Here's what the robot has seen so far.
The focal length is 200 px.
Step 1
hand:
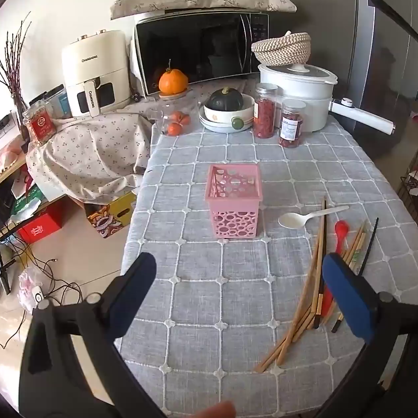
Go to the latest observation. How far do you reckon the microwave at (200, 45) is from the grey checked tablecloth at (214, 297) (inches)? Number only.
25.8
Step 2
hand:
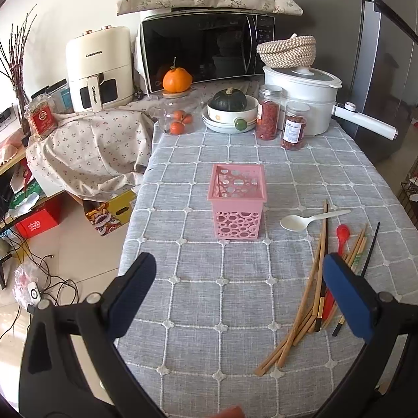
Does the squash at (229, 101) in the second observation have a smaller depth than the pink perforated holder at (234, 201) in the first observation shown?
no
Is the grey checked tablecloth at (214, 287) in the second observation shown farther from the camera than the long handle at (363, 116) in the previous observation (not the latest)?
no
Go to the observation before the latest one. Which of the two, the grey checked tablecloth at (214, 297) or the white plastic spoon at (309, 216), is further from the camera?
white plastic spoon
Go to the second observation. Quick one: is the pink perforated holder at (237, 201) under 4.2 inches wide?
yes
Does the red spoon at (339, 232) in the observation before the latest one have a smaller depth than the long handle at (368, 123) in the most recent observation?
yes
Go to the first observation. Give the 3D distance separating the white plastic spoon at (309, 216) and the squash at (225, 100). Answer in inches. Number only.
14.9
